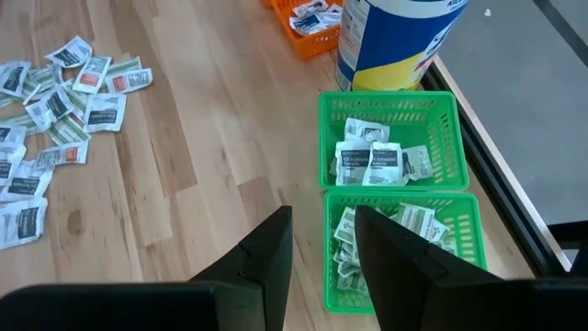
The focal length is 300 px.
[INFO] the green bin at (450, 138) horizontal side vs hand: Right
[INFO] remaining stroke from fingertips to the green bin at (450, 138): 21.9 cm
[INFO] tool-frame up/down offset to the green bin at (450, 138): 3.2 cm down
